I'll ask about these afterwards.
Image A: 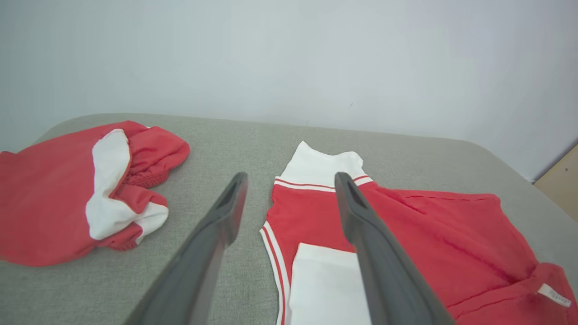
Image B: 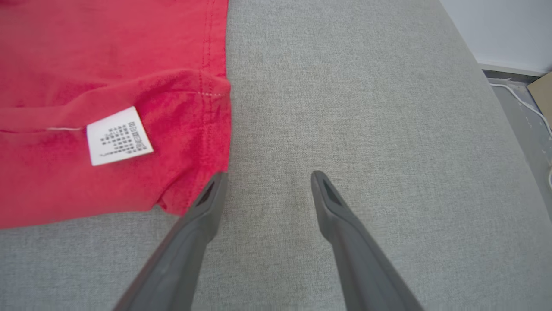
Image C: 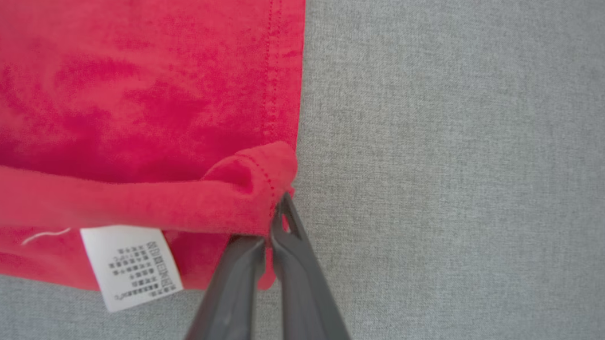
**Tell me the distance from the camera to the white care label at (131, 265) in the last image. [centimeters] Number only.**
8.9

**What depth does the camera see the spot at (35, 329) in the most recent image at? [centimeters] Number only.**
11.9

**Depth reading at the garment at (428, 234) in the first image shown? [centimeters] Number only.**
29.6

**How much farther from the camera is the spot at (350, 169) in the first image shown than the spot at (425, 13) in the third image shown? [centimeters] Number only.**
19.1

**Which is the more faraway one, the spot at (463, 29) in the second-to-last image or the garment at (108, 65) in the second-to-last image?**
spot at (463, 29) in the second-to-last image

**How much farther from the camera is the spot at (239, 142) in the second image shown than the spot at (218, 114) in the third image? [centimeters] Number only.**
2.0

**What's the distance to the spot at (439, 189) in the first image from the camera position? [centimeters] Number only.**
38.3

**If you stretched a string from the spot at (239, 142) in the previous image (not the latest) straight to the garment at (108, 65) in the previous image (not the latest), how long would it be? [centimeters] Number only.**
11.0

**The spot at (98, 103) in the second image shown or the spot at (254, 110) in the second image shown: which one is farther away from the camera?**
spot at (254, 110) in the second image shown

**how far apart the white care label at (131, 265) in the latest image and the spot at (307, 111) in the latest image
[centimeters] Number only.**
9.8

